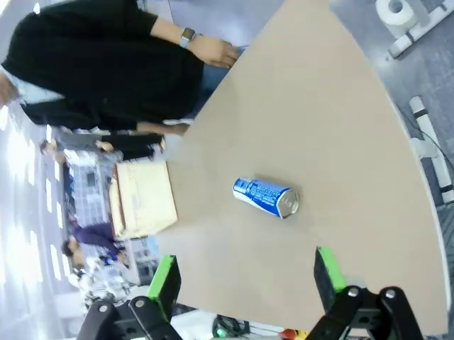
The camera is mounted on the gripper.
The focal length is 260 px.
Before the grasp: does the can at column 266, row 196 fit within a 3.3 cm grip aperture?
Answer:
No.
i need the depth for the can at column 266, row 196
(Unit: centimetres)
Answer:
41.0 cm.
